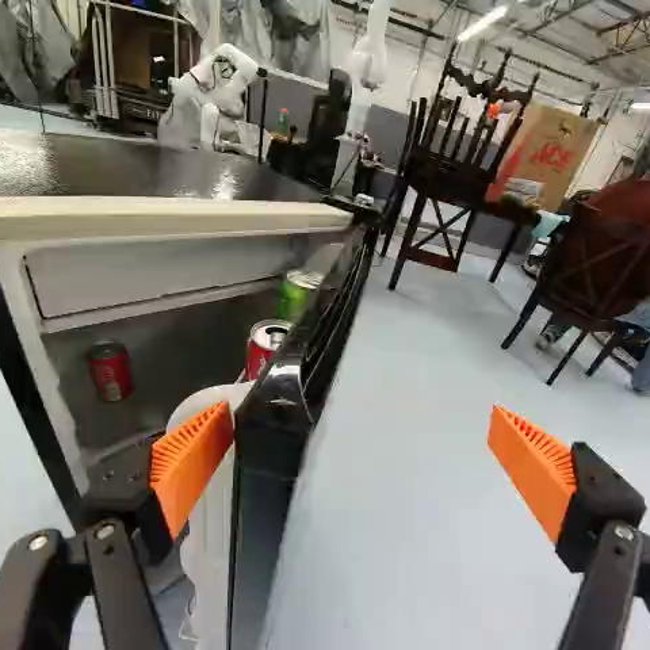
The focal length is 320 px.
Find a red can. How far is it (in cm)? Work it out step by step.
Location: (106, 358)
Edges: (106, 342), (114, 401)
Apparent size = √((114 - 106)² + (401 - 342)²) = 60 px
Real size ≈ 10.8 cm
Depth = focal length · real size / apparent size = 320 · 10.8 / 60 = 57.6 cm
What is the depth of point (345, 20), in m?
4.827
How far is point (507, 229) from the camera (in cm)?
369.8
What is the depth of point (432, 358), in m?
1.726
